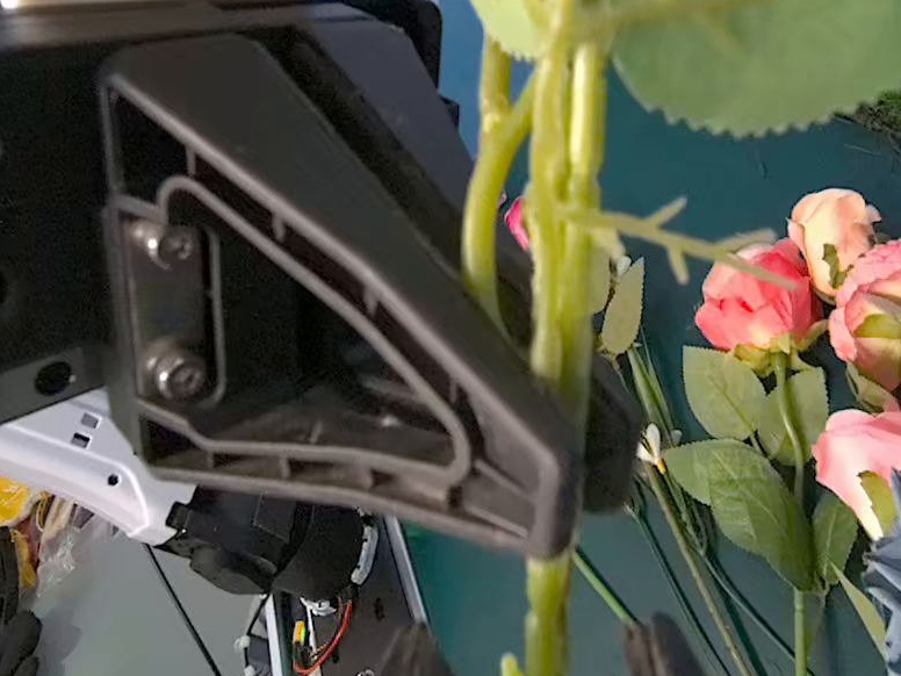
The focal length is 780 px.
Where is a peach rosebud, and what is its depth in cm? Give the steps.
Location: (833, 222)
Edges: (807, 263), (855, 192)
Size in pixels = √((855 − 807)² + (263 − 192)²) = 86 px
Actual size ≈ 4.7 cm
Distance from the camera = focal length × actual size ÷ size in pixels = 780 × 4.7 ÷ 86 = 42.6 cm
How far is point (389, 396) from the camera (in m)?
0.112
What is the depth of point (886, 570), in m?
0.280
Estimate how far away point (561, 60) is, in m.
0.085
